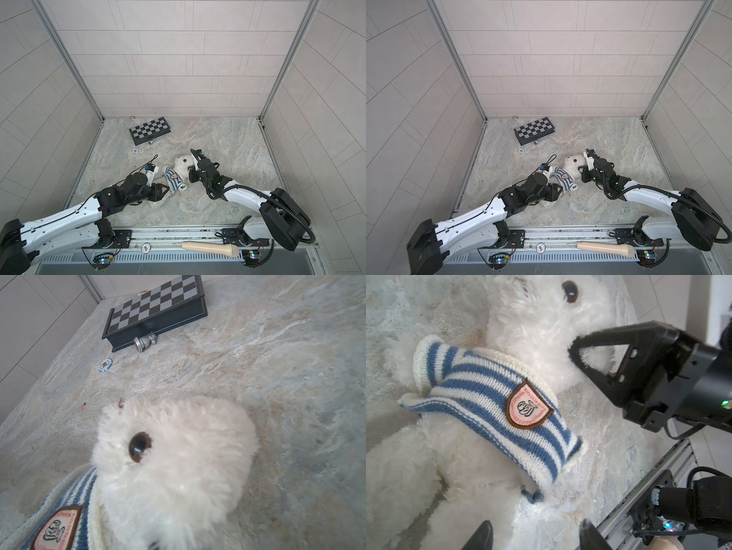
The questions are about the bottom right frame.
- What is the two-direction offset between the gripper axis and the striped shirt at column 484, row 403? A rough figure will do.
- Left 36 mm, up 46 mm
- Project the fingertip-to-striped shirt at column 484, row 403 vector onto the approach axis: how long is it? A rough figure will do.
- 60 mm
